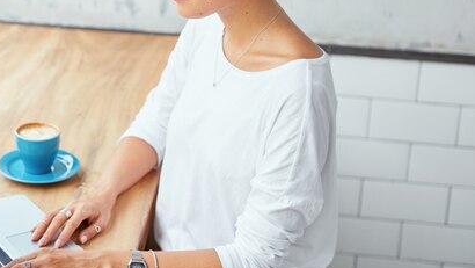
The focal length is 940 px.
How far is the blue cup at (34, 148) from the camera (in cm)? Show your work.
Edges: (37, 121), (37, 175)
Physical size ≈ 10.5 cm
Size in pixels = 175 − 121 = 54 px
Depth = focal length × physical size / size in pixels = 940 × 10.5 / 54 = 182.8 cm
